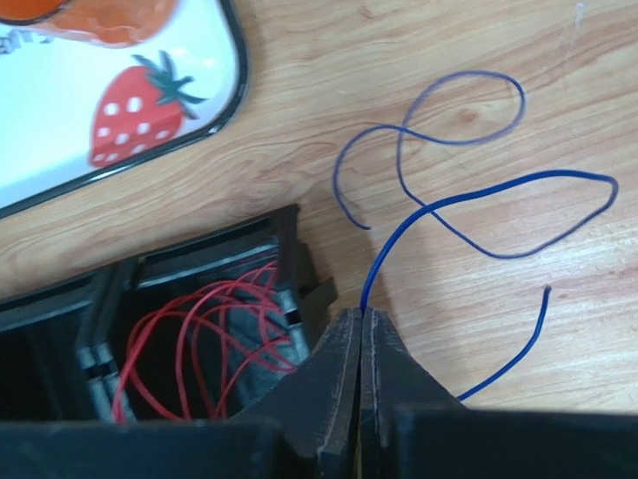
Operator: Depth to the spot at <84, 401>, please. Use mm. Answer in JSON.
Robot: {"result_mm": 410}
Operator: How much is the distance from the spot at <348, 82> to the spot at <245, 277>? Use mm. Answer in JSON.
Robot: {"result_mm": 131}
Operator: Is the spot at <419, 183> out past 800 millimetres from the camera? Answer in JSON.
Robot: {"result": false}
Operator: Now find how far the spot at <84, 401> is from the spot at <633, 101>. Use mm. Answer in JSON.
Robot: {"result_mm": 407}
Operator: What's the depth to the spot at <243, 59>? Use mm. Answer in JSON.
Robot: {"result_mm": 333}
